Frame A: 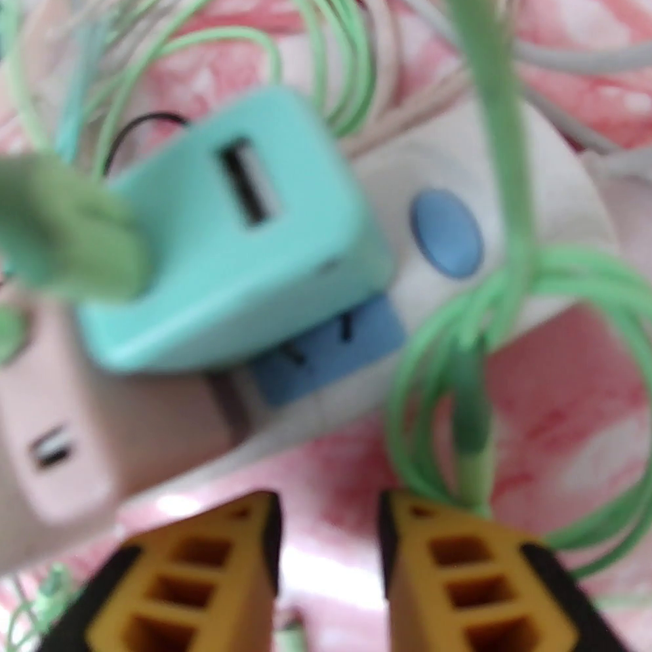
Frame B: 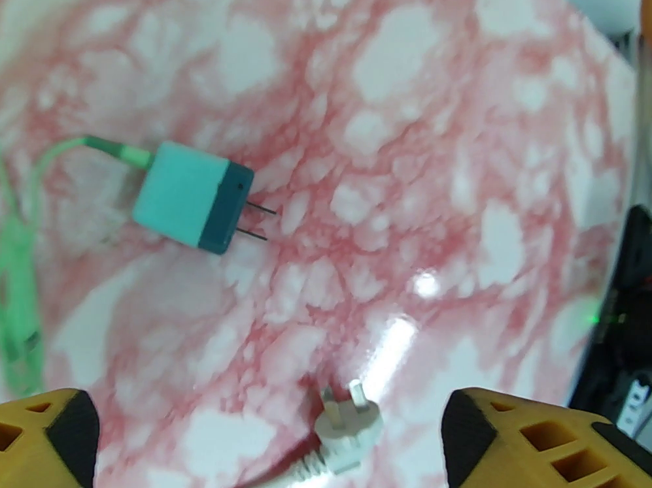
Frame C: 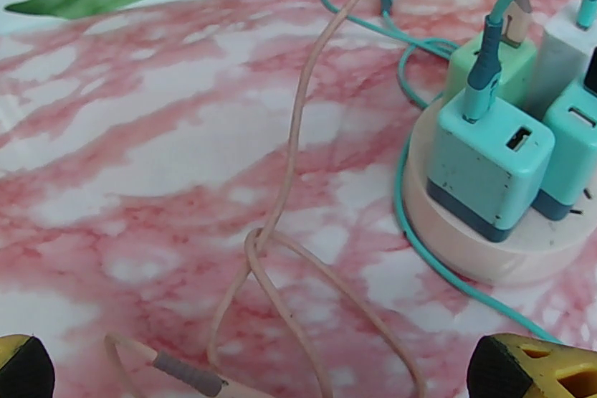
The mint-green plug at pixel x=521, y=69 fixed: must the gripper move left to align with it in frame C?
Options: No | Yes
No
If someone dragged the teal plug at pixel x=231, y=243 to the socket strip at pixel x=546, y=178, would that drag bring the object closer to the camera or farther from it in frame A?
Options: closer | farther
farther
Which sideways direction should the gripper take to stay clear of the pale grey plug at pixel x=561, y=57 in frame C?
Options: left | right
left
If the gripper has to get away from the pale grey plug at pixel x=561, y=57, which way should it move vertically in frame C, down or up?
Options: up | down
down
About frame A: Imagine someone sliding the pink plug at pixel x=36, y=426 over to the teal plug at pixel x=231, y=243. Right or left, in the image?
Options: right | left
right
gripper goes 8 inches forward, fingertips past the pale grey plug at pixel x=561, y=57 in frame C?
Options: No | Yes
Yes
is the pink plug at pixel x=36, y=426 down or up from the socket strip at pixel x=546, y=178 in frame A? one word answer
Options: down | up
down
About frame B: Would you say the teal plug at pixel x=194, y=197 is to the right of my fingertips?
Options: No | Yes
No
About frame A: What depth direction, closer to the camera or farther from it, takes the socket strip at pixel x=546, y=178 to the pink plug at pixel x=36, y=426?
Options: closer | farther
closer
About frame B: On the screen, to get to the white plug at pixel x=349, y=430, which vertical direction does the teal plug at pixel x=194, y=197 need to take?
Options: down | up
down
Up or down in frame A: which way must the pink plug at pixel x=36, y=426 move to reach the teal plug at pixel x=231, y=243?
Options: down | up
up
